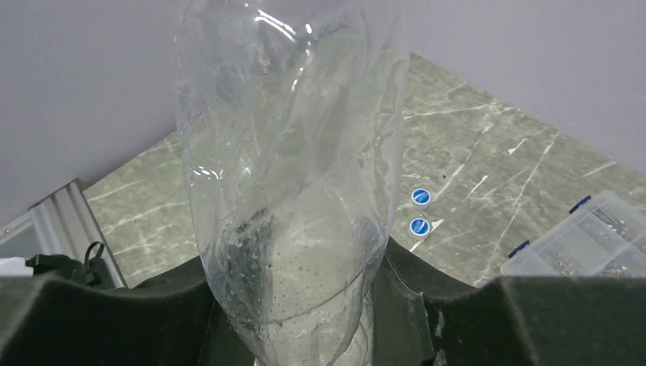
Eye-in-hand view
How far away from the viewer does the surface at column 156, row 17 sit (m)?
0.563 metres
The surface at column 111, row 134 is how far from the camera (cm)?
63.5 centimetres
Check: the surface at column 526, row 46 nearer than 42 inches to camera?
Yes
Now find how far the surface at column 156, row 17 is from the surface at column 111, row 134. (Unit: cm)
24.0 centimetres
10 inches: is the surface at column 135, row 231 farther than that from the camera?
Yes
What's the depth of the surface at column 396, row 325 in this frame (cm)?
7.3 centimetres
